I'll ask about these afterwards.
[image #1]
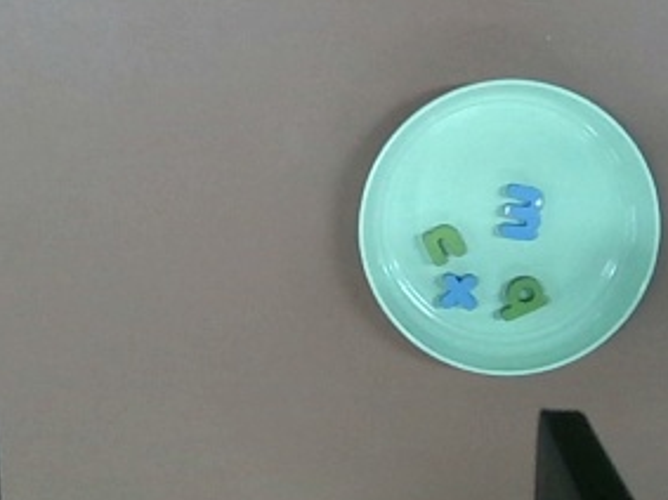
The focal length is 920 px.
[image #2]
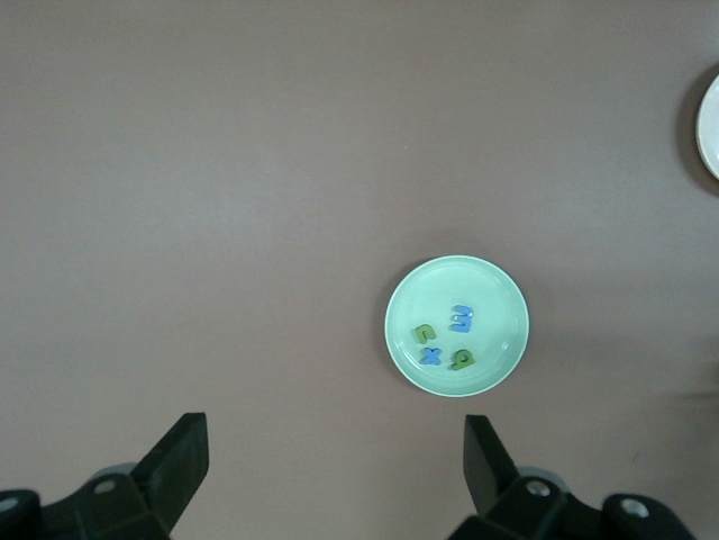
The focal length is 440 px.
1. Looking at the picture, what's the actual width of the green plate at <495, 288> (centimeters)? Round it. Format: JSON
{"answer_cm": 20}
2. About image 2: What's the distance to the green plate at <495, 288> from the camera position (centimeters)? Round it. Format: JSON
{"answer_cm": 62}
